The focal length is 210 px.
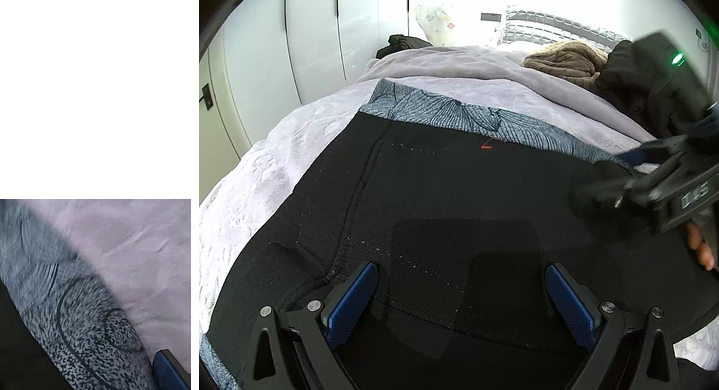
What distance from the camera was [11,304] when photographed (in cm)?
13.0

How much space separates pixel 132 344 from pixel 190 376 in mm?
37

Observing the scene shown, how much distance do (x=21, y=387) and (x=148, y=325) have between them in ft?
0.272

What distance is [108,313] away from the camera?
4.57 inches

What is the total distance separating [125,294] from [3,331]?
3.15 inches

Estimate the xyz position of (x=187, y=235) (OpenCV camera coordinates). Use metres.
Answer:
(0.077, -0.048, 0.160)

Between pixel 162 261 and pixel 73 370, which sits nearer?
pixel 73 370

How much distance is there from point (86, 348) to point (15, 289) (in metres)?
0.061

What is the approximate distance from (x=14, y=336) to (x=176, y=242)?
0.447 feet

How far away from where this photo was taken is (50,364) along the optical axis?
0.370 feet

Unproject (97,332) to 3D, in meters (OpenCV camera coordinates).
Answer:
(0.002, 0.020, 0.111)

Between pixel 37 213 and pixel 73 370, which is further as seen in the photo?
pixel 37 213

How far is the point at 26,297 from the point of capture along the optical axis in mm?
127

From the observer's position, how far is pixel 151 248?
15.0 cm

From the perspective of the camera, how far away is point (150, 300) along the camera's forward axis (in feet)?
0.434

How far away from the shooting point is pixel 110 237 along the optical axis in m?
0.153

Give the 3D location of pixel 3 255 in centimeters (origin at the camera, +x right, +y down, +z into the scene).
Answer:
(-6.6, -2.8, 14.1)

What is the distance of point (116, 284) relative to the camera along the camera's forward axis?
136mm

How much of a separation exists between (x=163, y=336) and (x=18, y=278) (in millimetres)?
98

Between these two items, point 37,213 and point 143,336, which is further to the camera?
point 37,213

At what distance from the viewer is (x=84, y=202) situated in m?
0.171
